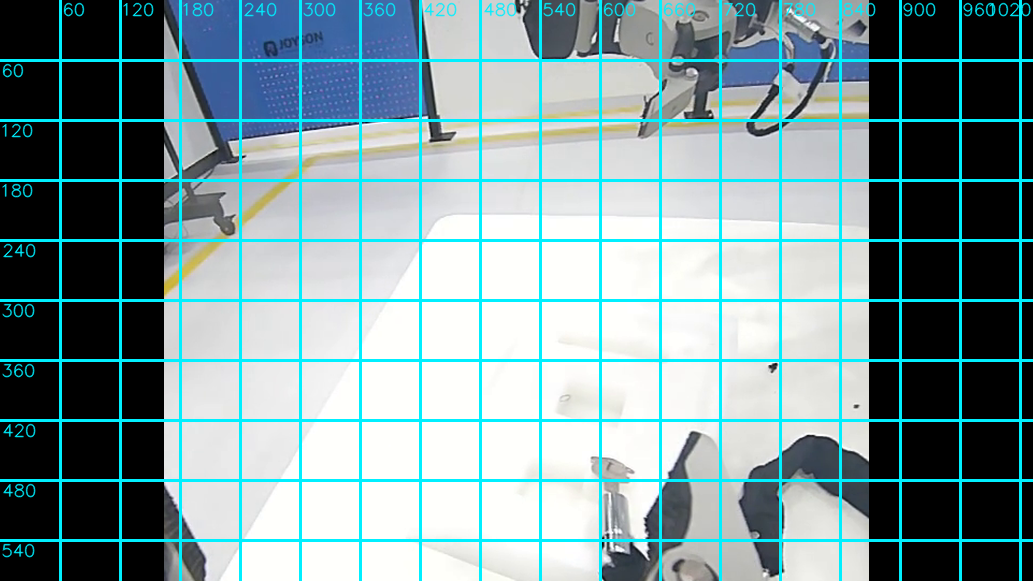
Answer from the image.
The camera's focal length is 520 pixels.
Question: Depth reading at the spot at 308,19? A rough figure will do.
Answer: approximately 314 cm

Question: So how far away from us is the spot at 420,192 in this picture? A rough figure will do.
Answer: approximately 268 cm

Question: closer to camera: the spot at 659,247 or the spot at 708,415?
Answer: the spot at 708,415

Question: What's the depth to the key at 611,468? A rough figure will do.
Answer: approximately 37 cm

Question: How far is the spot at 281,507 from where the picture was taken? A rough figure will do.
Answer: approximately 37 cm

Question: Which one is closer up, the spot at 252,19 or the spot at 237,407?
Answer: the spot at 237,407

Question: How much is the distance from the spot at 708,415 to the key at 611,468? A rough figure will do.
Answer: approximately 10 cm

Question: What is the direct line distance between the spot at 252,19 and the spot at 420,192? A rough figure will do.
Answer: approximately 164 cm

